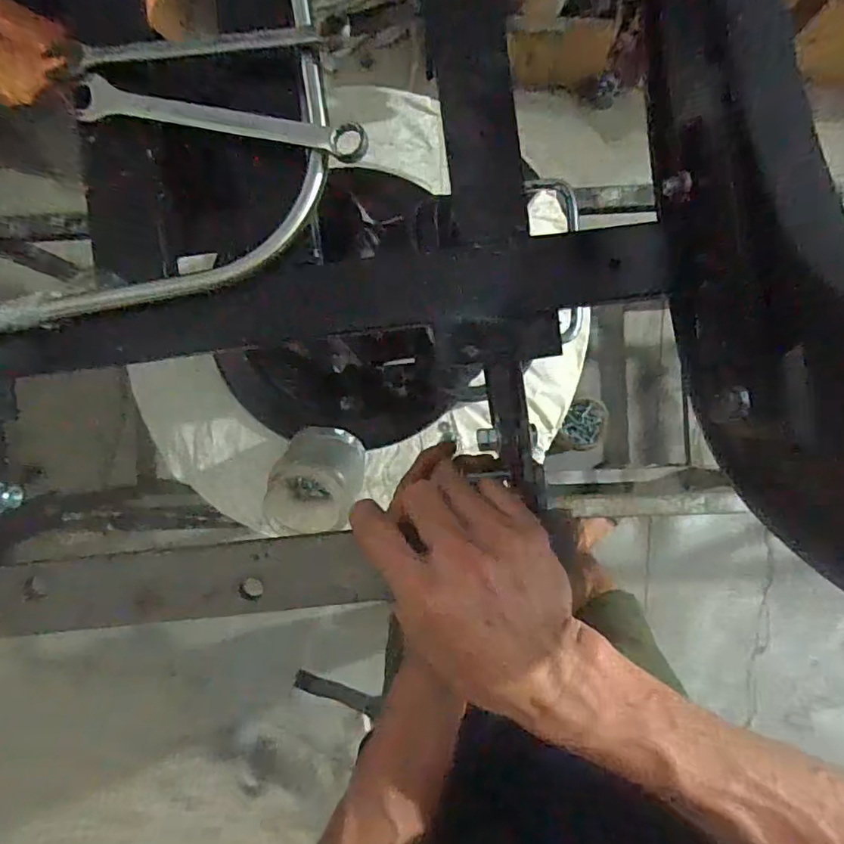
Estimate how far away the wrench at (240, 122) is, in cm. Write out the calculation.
Edge pixels: (86, 97), (367, 140)
Physical size across the line of sight ~ 14.8 cm
Size in pixels = sqrt((367 - 86)**2 + (140 - 97)**2) = 284 px
Focal length ~ 560 px
Depth = focal length * physical size / size in pixels = 560 * 14.8 / 284 = 29.2 cm
